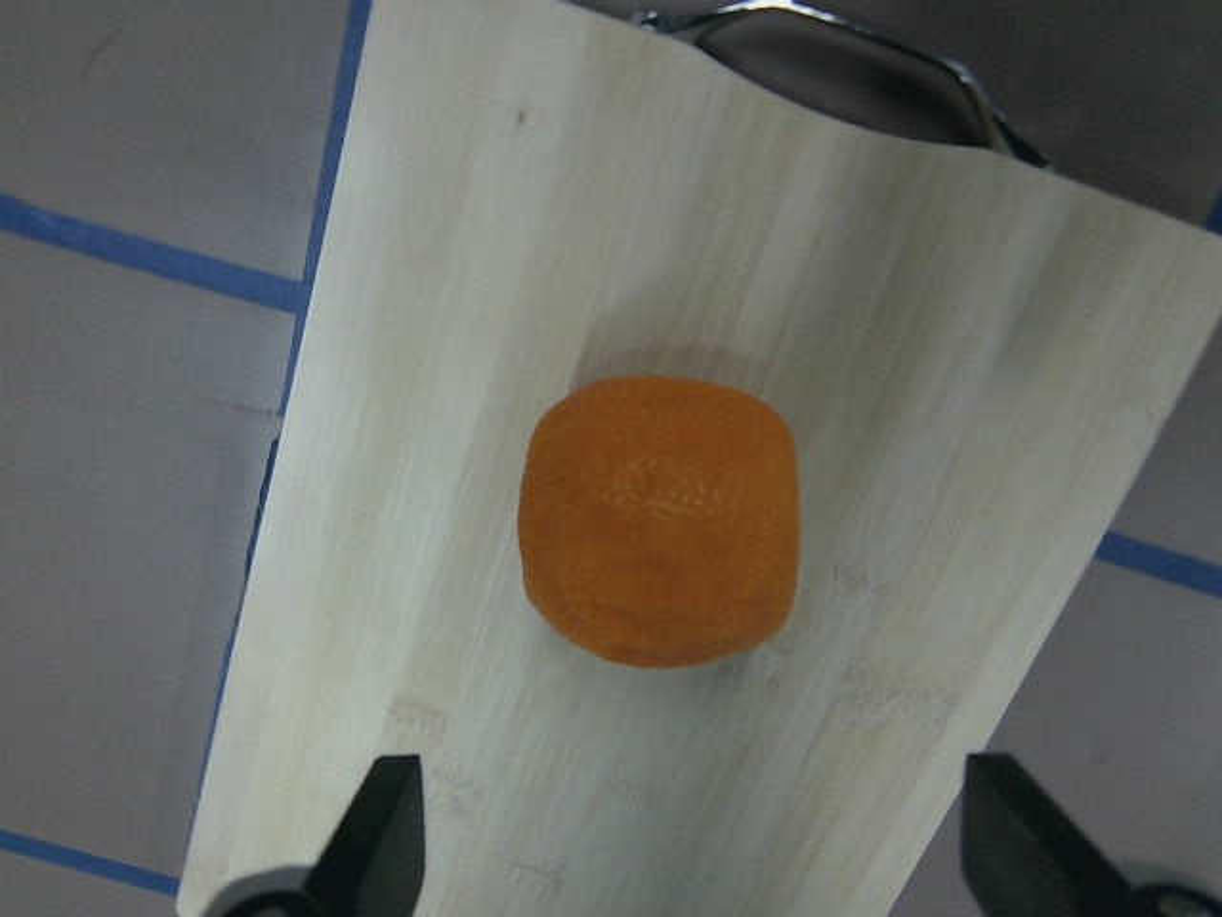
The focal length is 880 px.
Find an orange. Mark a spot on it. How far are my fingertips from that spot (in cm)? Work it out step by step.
Where the fingertips would meet: pixel (684, 778), depth ≈ 16.0 cm
Orange: pixel (659, 482), depth ≈ 18.8 cm
Forward = object depth - fingertip depth = 18.8 - 16.0 = 2.8 cm
Right of the fingertips ≈ -0.3 cm
Down from the fingertips ≈ -5.3 cm
Straight-line distance = √(forward² + right² + down²) = √(2.8² + (-0.3)² + (-5.3)²) = 6.0 cm
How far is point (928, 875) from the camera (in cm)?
29.8
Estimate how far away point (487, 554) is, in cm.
25.3
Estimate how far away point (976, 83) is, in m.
0.215
